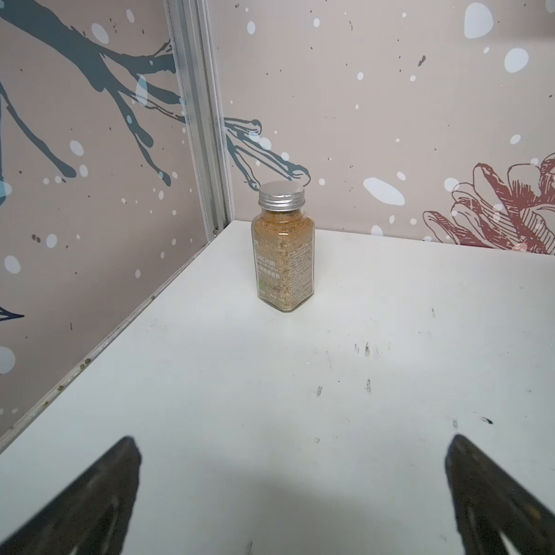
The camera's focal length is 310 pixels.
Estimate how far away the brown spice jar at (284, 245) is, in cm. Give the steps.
Actual size ≈ 5.9 cm
Edges: (253, 248), (314, 244)
Size in the image = sqrt((314 - 253)^2 + (248 - 244)^2) = 61 px
Depth = focal length * actual size / size in the image = 310 * 5.9 / 61 = 30.0 cm
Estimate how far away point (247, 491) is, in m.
0.193
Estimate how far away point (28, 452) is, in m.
0.216
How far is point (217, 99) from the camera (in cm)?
47.0
